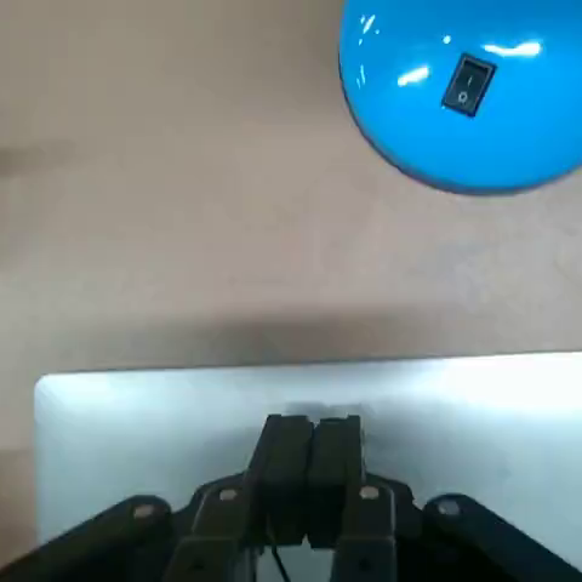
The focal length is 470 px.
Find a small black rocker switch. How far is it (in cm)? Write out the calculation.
Location: (464, 85)
Edges: (452, 78), (485, 93)
Span in pixels = √((485 - 452)² + (93 - 78)²) = 36 px
Physical span ≈ 1.4 cm
Distance from the camera = focal length · physical span / span in pixels = 470 · 1.4 / 36 = 18.3 cm
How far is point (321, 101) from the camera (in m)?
0.226
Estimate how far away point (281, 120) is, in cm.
22.8
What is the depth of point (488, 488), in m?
0.205
